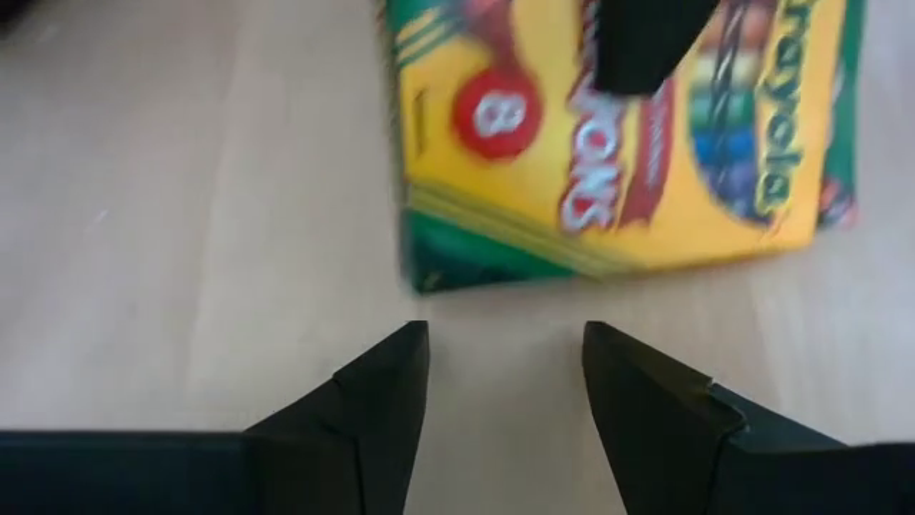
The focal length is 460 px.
<question>distance camera the yellow-green cardboard crayon box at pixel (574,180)
Answer in a sentence.</question>
<answer>I'd say 10.1cm.</answer>
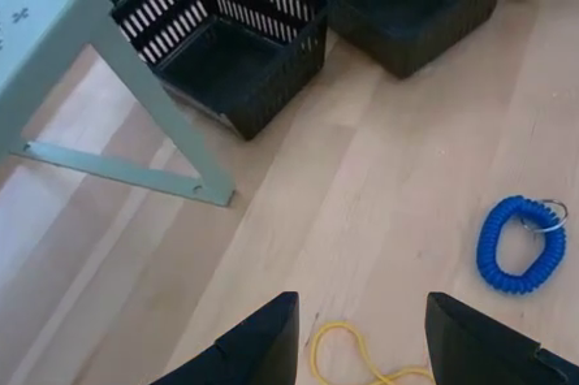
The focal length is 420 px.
<question>distance camera the black slotted basket at pixel (233,51)
Answer in a sentence.</question>
<answer>I'd say 35.0cm.</answer>
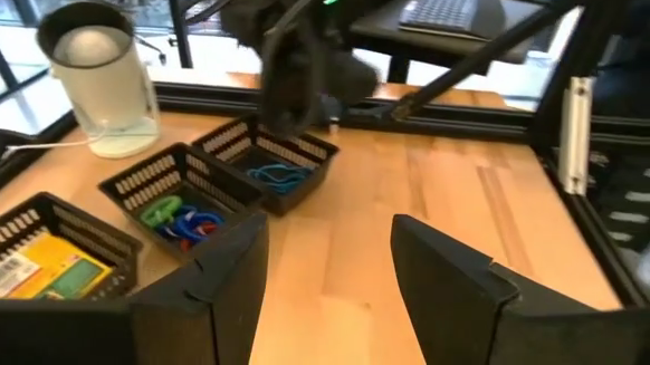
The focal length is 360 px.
<question>distance camera the black slotted basket at pixel (42,214)
Answer in a sentence.</question>
<answer>I'd say 38.2cm.</answer>
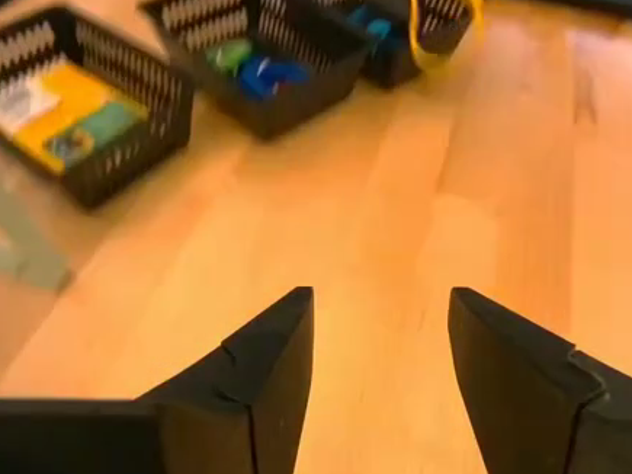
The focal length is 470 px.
<question>distance camera the black basket at pixel (234,6)
Answer in a sentence.</question>
<answer>I'd say 40.6cm.</answer>
